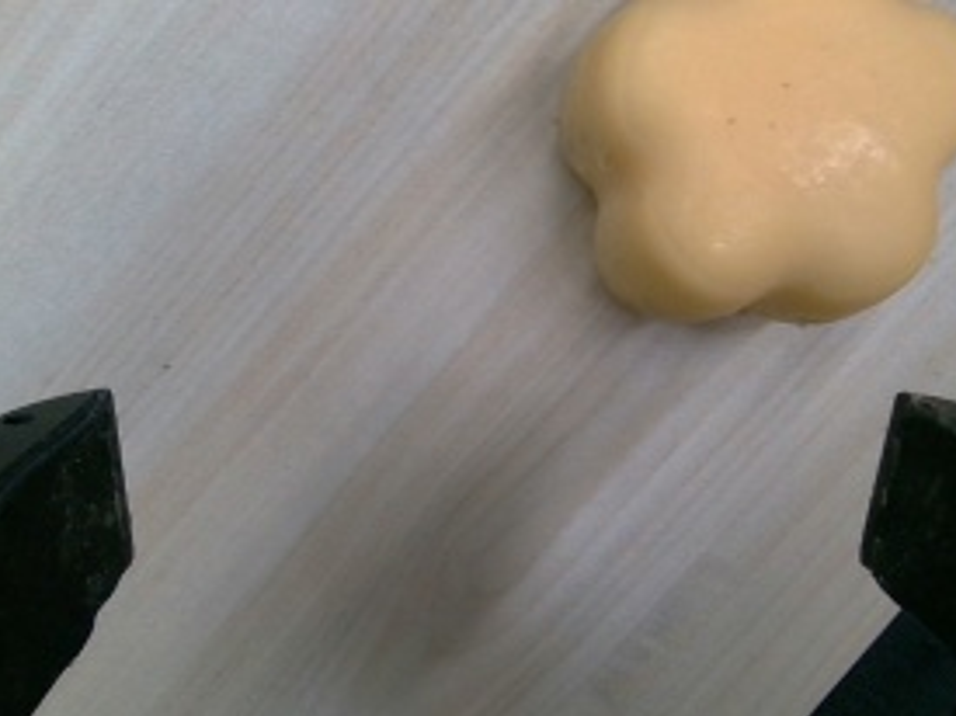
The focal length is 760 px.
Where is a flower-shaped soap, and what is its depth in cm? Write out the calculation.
Pixel: (770, 116)
Edges: (571, 161), (947, 161)
Apparent size = 947 - 571 = 376 px
Real size ≈ 5.8 cm
Depth = focal length × real size / apparent size = 760 × 5.8 / 376 = 11.7 cm
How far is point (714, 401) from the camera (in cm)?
15.0
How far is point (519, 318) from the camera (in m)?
0.146
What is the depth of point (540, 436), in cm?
14.8
